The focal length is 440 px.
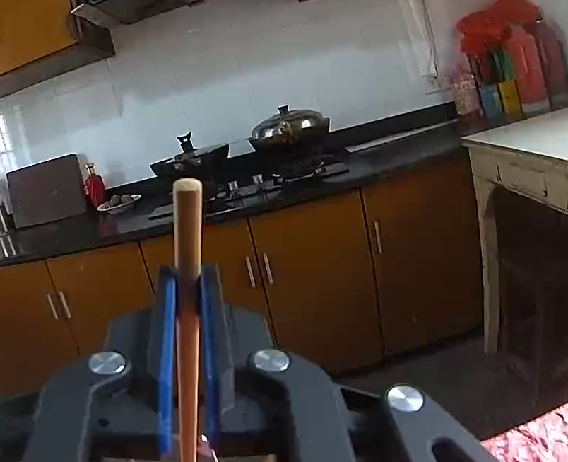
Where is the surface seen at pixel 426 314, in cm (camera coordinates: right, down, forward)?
(53.3, 31.3, 153.1)

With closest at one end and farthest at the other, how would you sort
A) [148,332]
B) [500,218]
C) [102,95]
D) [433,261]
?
[148,332], [500,218], [433,261], [102,95]

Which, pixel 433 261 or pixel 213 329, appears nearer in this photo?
pixel 213 329

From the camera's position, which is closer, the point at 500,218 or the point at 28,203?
the point at 500,218

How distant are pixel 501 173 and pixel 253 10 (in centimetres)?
126.0

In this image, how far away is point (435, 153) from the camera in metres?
1.399

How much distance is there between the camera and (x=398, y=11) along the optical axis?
5.763ft

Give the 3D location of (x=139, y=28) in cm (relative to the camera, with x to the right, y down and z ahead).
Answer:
(-63.0, -91.2, 172.8)

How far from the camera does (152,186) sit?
1.876 meters

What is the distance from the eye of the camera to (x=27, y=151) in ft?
6.069

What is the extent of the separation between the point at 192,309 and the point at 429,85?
1.986 meters

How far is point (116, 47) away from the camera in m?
1.745

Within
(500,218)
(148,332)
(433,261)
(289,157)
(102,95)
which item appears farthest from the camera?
(102,95)

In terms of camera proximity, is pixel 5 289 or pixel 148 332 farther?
pixel 5 289

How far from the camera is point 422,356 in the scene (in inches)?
62.43

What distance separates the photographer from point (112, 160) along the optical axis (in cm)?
187.6

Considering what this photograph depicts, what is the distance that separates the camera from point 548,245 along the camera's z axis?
1189mm

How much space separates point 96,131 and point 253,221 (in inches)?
38.71

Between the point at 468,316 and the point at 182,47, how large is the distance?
164.0 cm

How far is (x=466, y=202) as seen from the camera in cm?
141.2

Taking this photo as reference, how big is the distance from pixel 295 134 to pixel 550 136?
0.873m

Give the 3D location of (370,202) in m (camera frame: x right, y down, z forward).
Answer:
(0.284, -0.086, 1.397)

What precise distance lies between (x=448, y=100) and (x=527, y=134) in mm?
843
